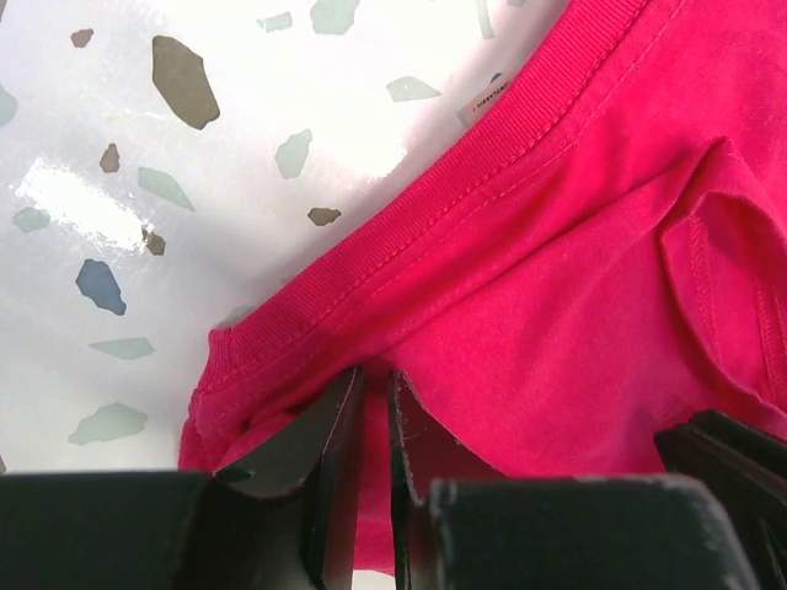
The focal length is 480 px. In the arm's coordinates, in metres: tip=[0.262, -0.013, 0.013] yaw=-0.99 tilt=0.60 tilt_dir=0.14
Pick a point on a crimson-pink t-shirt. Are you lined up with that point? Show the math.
Crimson-pink t-shirt: pixel (572, 285)
Spot straight below the gripper: (374, 378)
Offset right in the picture ~ 0.064 m
Offset up in the picture ~ 0.026 m
Picture right, in the arm's axes = (cos(yaw), sin(yaw)) = (cos(-0.99), sin(-0.99)) = (0.549, -0.836)
Picture up, in the arm's axes = (-sin(yaw), cos(yaw)) = (0.836, 0.549)
Move = offset right * picture right + offset up * picture up = 0.064 * (0.549, -0.836) + 0.026 * (0.836, 0.549) = (0.057, -0.039) m
New position = tip + move = (0.262, -0.013) + (0.057, -0.039) = (0.319, -0.052) m
Distance to move = sqrt(0.057**2 + (-0.039)**2) = 0.069 m
Lined up (within 0.02 m)? 0.069 >= 0.02, so no
